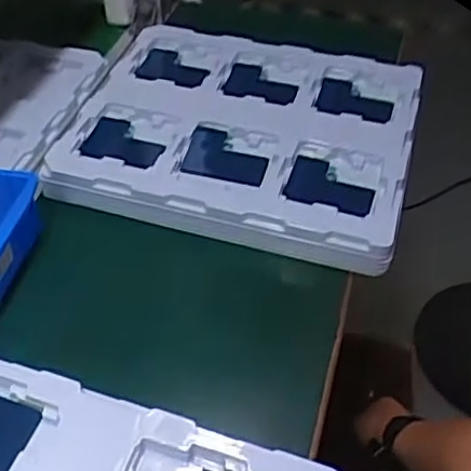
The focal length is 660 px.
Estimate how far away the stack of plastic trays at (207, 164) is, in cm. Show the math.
Endpoints: (45, 154), (398, 220)
True size ≈ 36.5 cm
Size in the image = √((398 − 45)² + (220 − 154)²) = 359 px
Depth = focal length × true size / size in the image = 660 × 36.5 / 359 = 67.1 cm
